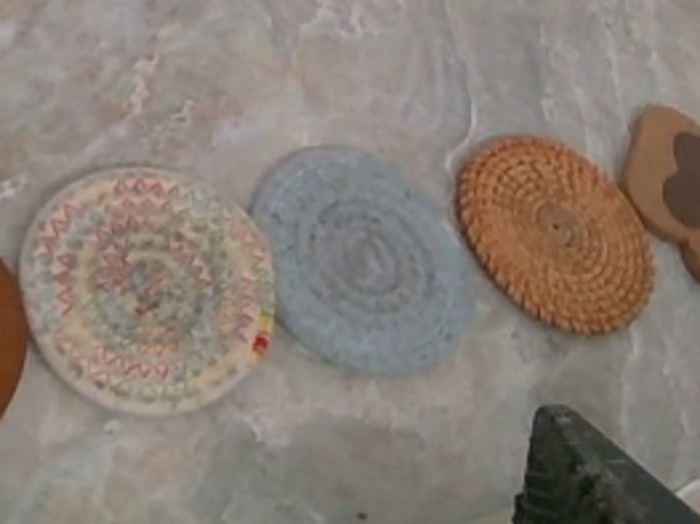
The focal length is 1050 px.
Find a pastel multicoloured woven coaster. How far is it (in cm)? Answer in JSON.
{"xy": [145, 288], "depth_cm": 41.4}
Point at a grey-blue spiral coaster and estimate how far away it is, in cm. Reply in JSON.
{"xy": [360, 256], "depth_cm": 45.8}
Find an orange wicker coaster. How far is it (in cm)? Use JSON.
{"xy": [557, 232], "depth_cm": 50.5}
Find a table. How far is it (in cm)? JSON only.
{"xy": [179, 1], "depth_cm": 51.8}
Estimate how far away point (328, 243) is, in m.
0.457
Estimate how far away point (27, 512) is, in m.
0.358
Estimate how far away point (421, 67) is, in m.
0.548
